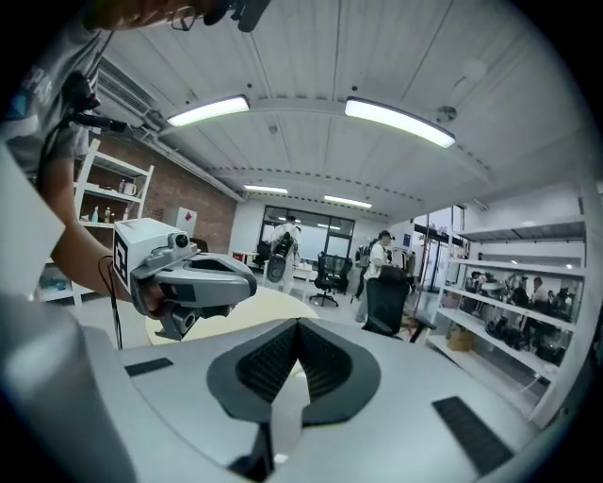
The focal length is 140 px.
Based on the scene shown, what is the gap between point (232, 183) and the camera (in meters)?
4.498

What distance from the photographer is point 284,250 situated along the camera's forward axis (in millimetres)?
2313

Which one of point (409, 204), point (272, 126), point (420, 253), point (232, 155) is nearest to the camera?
point (272, 126)

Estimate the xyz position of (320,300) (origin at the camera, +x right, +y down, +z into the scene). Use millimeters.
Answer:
(569, 1330, 3410)

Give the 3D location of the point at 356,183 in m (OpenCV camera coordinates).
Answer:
(1.445, -1.564, 3.207)

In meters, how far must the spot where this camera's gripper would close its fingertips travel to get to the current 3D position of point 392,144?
2.686

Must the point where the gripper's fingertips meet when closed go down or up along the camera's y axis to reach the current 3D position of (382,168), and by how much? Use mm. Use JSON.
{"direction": "up", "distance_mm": 1585}

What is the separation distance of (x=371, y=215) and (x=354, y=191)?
7.030 feet

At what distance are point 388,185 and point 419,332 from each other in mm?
3072

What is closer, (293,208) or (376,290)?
(376,290)

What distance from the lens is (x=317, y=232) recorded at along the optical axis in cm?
536.9

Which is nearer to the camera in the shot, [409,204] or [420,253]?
[409,204]

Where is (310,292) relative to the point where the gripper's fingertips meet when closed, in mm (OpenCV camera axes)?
(358, 1236, 3790)

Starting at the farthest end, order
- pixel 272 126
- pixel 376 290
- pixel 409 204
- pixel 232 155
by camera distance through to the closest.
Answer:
pixel 409 204 → pixel 232 155 → pixel 272 126 → pixel 376 290

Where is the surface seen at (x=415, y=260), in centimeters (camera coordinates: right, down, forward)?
(440.3, 52.0, 448.6)

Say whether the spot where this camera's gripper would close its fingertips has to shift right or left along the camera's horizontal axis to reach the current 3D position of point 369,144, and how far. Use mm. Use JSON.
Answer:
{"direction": "right", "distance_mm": 1150}

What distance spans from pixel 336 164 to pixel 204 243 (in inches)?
120.79

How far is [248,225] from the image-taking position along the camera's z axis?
5363mm

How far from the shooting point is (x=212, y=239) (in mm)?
4412

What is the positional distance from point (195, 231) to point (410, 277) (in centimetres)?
737.7

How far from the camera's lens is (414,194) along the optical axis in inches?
112.89

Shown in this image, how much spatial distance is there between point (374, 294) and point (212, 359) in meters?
1.528

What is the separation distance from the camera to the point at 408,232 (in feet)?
16.037

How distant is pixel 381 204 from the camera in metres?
4.036

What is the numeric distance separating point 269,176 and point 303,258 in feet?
10.371

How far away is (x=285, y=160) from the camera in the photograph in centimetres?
285.3

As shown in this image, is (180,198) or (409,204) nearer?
(180,198)
